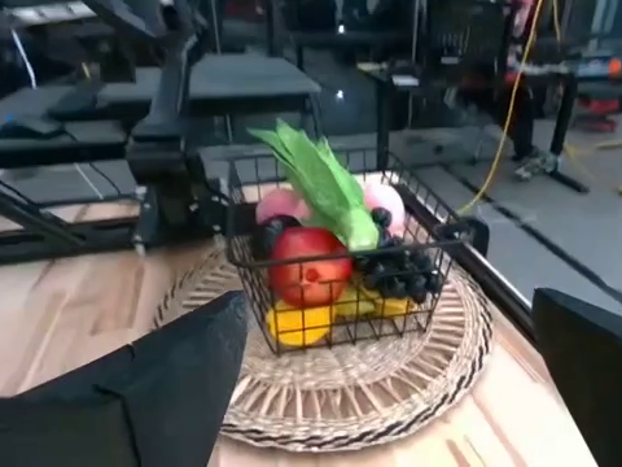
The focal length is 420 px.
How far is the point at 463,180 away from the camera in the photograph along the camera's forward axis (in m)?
2.81

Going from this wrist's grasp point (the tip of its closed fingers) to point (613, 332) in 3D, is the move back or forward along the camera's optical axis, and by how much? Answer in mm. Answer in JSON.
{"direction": "back", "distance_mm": 35}

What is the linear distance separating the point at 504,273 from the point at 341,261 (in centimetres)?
176.2

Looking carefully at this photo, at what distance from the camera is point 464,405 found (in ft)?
1.18

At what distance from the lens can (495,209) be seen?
2.44 meters

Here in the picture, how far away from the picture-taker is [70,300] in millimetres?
532

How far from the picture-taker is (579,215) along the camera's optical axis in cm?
234.4

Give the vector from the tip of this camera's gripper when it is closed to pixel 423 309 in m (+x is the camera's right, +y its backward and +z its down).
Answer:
(0.105, -0.359, 0.067)

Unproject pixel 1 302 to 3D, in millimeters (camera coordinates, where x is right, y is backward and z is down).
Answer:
(-362, -534, 82)

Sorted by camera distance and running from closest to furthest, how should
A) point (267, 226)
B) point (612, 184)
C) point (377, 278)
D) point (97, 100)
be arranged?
point (377, 278) < point (267, 226) < point (97, 100) < point (612, 184)

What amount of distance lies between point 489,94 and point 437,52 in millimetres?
545

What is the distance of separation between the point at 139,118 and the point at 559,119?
113.30 inches

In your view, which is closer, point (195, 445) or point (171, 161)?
point (195, 445)

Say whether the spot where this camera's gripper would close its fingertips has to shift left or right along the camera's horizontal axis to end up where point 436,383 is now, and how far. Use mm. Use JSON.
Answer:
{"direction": "right", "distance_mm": 94}

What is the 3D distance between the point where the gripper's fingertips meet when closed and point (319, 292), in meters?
0.28

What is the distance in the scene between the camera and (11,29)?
33.5 cm

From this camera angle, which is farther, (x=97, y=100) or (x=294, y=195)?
(x=97, y=100)

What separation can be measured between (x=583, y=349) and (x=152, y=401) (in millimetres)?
81

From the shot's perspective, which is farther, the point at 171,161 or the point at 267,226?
the point at 171,161

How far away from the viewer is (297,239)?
0.40 meters

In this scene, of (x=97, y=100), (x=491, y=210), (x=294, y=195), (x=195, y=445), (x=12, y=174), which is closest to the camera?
(x=195, y=445)

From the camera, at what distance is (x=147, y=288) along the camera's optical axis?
54.3 cm

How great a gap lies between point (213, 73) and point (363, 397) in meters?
0.94

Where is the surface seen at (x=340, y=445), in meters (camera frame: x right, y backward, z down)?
(0.024, -0.333, 0.169)

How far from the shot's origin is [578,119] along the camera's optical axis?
3707 mm

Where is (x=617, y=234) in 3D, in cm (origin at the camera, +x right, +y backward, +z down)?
(170.7, -215.6, 0.3)

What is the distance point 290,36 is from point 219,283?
3.26m
